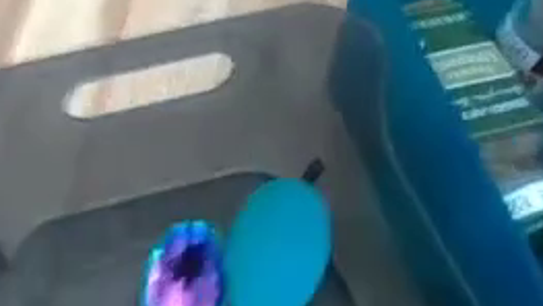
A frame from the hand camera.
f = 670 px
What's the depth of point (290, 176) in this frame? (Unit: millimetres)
Roughly 277 millimetres.
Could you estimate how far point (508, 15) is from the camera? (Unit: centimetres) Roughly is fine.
Roughly 31 centimetres.
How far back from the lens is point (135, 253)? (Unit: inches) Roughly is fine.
Roughly 10 inches.
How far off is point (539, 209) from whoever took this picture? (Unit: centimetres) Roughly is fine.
Roughly 24 centimetres.
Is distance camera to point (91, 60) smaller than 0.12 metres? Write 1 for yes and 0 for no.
0
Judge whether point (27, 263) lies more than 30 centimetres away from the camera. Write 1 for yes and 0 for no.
0
